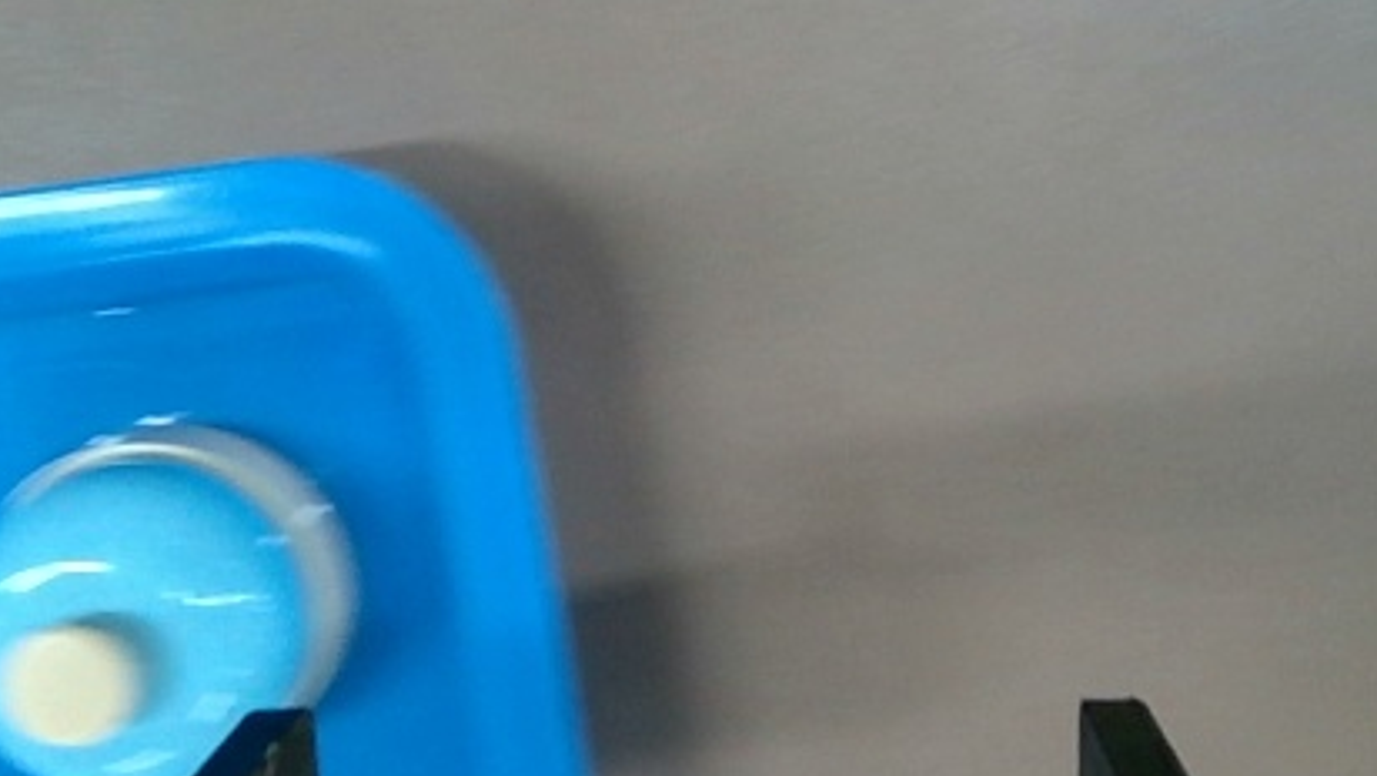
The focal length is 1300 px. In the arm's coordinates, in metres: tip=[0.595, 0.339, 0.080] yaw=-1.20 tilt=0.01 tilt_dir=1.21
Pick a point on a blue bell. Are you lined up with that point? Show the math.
Blue bell: pixel (142, 603)
Going straight down, the gripper lands at: (727, 520)
Gap right in the picture ≈ -0.095 m
Gap up in the picture ≈ -0.002 m
Picture right, in the arm's axes = (cos(yaw), sin(yaw)) = (cos(-1.20), sin(-1.20)) = (0.362, -0.932)
Picture up, in the arm's axes = (-sin(yaw), cos(yaw)) = (0.932, 0.362)
Move = gap right × picture right + gap up × picture up = -0.095 × (0.362, -0.932) + (-0.002) × (0.932, 0.362) = (-0.036, 0.088) m
Goal = tip + move = (0.595, 0.339) + (-0.036, 0.088) = (0.559, 0.427) m
Distance to move = √((-0.036)² + 0.088²) = 0.095 m
Lined up (within 0.02 m)? 0.095 ≥ 0.02, so no
